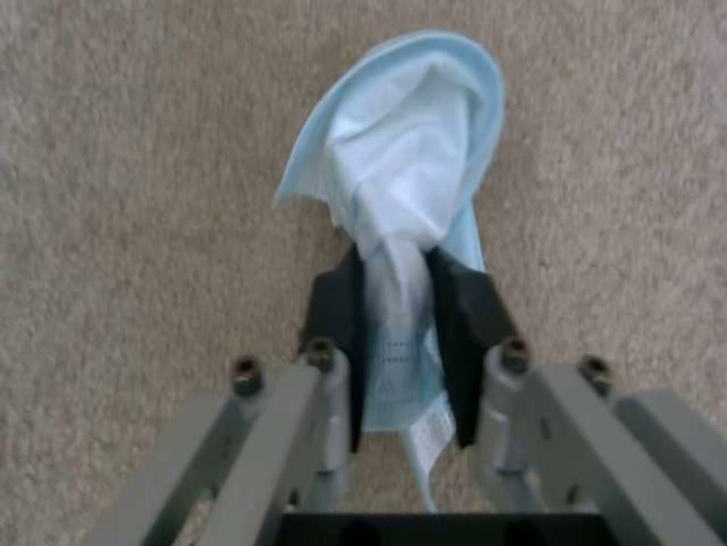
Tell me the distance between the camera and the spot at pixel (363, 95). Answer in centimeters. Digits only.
11.4
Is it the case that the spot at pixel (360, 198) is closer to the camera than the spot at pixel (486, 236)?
yes
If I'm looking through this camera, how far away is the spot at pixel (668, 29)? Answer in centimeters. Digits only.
13.5
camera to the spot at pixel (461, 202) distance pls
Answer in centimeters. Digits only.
13.4
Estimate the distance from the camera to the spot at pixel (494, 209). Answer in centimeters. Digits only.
13.7
